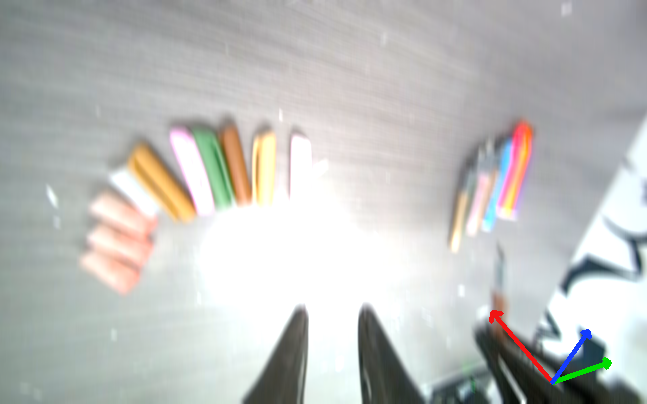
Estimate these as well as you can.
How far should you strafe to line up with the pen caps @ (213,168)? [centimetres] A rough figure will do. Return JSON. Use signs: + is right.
{"right_cm": -9}
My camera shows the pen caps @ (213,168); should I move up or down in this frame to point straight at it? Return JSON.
{"answer": "up"}
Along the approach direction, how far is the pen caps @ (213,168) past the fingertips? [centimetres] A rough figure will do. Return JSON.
{"answer_cm": 10}
